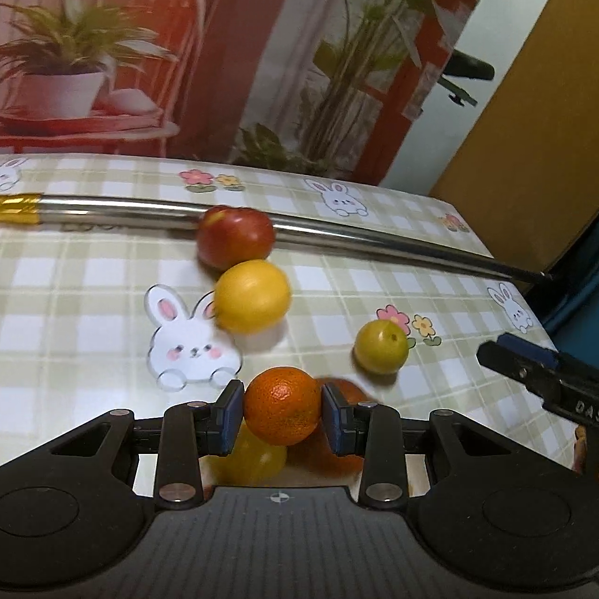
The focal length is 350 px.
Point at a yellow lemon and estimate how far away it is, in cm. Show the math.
Position in the image: (251, 295)
Endpoints: (214, 307), (289, 285)
Apparent size = √((289 − 214)² + (307 − 285)²) = 78 px
Physical size ≈ 5.8 cm
Depth = focal length × physical size / apparent size = 350 × 5.8 / 78 = 26.0 cm
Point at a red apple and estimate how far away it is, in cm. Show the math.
Position in the image: (233, 235)
Endpoints: (196, 238), (274, 238)
Apparent size = 274 − 196 = 78 px
Physical size ≈ 6.6 cm
Depth = focal length × physical size / apparent size = 350 × 6.6 / 78 = 29.6 cm
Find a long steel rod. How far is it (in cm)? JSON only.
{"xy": [19, 208], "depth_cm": 25.3}
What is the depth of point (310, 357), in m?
0.290
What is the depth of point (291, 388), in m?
0.137
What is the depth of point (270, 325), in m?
0.268
